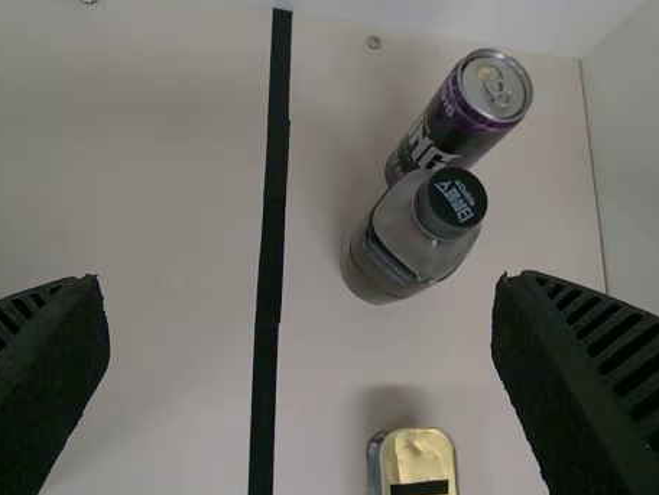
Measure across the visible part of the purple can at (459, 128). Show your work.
Physical size ~ 5.2 cm
Edge pixels: (427, 105), (488, 149)
Size in the image = sqrt((488 - 427)**2 + (149 - 105)**2) = 75 px
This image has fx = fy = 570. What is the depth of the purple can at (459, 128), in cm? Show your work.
Depth = focal length * physical size / size in the image = 570 * 5.2 / 75 = 39.5 cm
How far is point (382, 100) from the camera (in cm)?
52.5
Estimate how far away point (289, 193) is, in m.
0.48
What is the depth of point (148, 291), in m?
0.43
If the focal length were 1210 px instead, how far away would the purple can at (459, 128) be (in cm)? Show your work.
Depth = focal length * physical size / size in the image = 1210 * 5.2 / 75 = 83.9 cm
